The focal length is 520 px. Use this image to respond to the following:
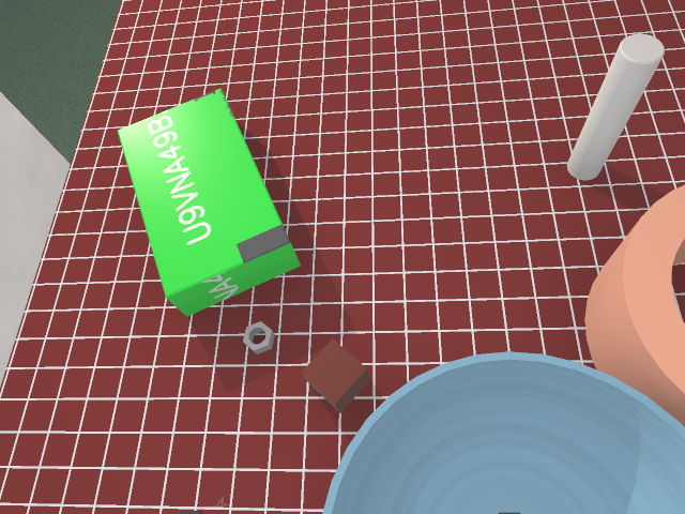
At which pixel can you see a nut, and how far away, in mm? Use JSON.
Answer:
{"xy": [256, 330], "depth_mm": 252}

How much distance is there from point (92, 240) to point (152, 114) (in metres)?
0.09

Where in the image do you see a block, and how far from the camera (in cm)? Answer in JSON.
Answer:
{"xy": [336, 375], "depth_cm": 22.0}

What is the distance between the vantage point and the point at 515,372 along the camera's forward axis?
0.649 ft

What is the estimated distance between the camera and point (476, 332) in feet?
0.79

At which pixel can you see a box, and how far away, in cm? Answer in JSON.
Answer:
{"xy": [204, 203], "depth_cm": 26.1}

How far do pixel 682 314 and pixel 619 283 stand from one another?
6.2 centimetres

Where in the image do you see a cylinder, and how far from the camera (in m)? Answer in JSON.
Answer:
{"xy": [614, 103], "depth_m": 0.222}

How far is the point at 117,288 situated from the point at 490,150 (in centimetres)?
21.7

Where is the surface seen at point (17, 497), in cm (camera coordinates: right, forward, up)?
(-14.7, 23.3, -10.9)

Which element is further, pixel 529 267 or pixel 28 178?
pixel 28 178

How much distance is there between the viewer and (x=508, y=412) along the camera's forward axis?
20.9cm

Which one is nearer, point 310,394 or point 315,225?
point 310,394

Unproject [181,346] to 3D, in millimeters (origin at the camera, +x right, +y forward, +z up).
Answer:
(-80, 257, -45)

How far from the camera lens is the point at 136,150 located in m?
0.28

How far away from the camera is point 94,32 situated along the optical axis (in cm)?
153.9

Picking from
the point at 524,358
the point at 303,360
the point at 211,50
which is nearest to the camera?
the point at 524,358

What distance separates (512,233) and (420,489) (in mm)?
131

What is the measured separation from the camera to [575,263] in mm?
252

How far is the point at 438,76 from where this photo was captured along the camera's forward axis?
316 mm

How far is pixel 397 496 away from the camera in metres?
0.20
